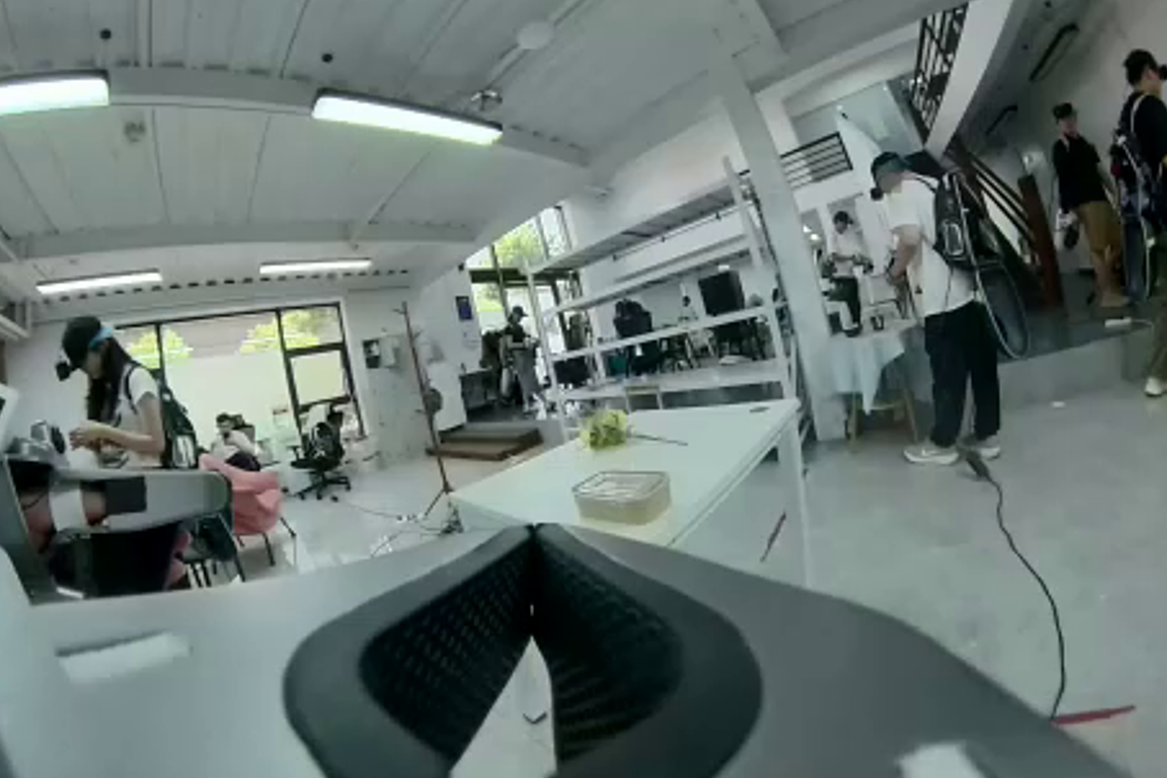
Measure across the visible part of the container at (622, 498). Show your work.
Real span ≈ 15.9 cm
Edges: (575, 497), (671, 497)
Span in the image = 671 − 575 = 96 px
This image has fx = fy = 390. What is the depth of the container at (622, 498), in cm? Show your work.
Distance = focal length × real span / span in the image = 390 × 15.9 / 96 = 64.6 cm
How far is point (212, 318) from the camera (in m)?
4.317
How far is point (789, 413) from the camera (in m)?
0.926
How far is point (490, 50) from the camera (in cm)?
201.7
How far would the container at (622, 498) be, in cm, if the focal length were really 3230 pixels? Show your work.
Distance = focal length × real span / span in the image = 3230 × 15.9 / 96 = 535.0 cm
